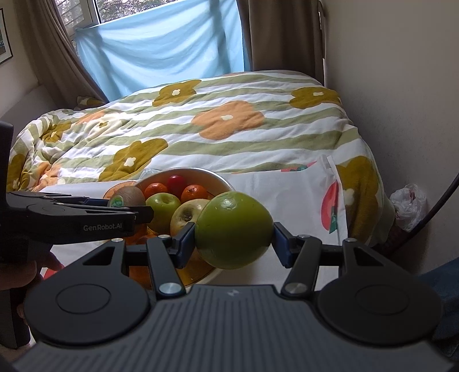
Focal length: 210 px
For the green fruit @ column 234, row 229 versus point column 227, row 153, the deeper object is point column 227, row 153.
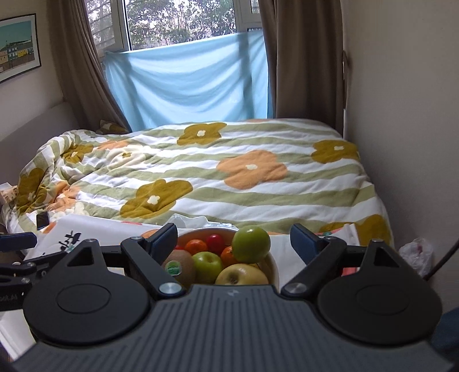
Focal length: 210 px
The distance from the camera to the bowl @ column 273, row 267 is two hundred seventy-four millimetres.
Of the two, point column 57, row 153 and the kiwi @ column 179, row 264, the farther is point column 57, row 153.
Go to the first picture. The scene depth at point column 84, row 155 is eight hundred sixty-five millimetres.
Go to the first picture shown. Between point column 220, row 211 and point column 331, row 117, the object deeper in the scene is point column 331, row 117.
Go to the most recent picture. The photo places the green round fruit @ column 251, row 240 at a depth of two hundred seventy-six millimetres.
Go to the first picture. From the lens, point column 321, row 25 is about nine hundred forty-nine millimetres away.
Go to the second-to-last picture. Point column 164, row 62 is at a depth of one thousand three hundred fifty-four millimetres.
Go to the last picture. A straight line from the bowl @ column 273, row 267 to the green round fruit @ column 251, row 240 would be fifty-three millimetres long.
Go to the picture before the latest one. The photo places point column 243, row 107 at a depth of eight hundred sixty-six millimetres.
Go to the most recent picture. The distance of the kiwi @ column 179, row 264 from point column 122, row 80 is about one thousand seven hundred fifteen millimetres.
